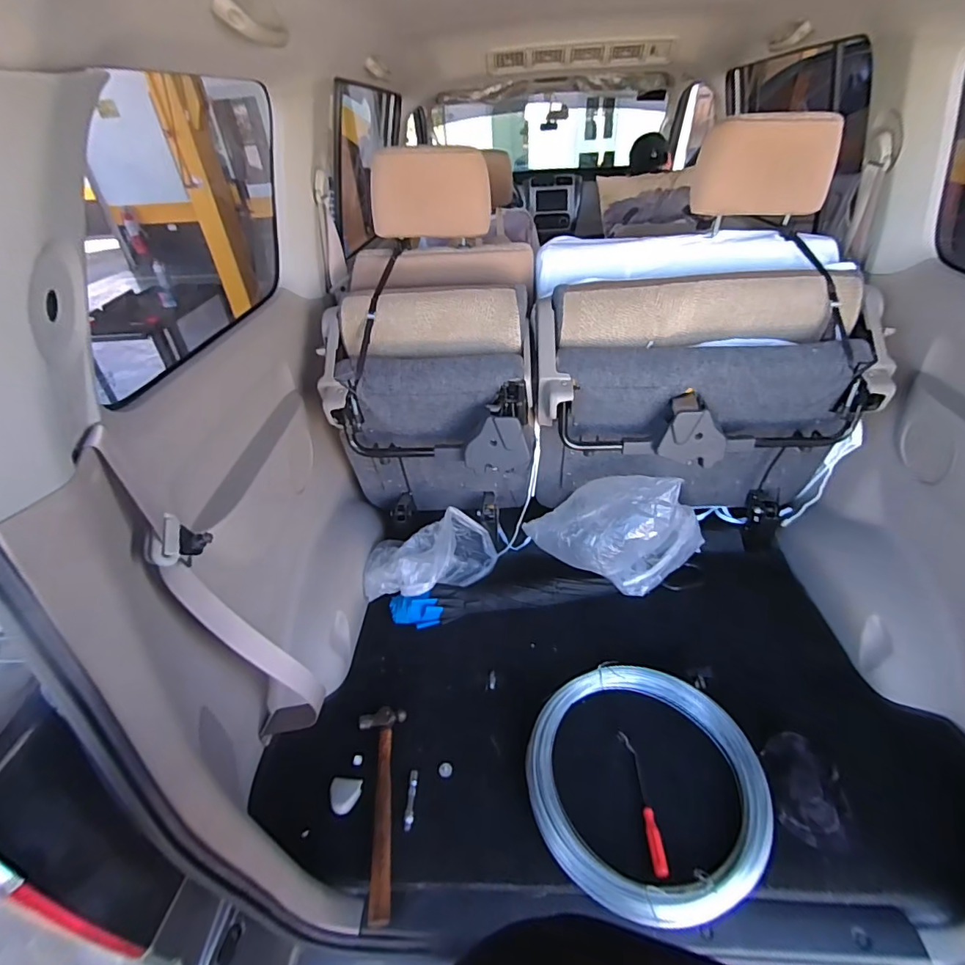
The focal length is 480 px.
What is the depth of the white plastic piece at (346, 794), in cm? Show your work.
Opposite edges: (343, 777), (343, 816)
True size ≈ 7.3 cm
Size in pixels = 816 − 777 = 39 px
Depth = focal length × true size / size in pixels = 480 × 7.3 / 39 = 89.8 cm
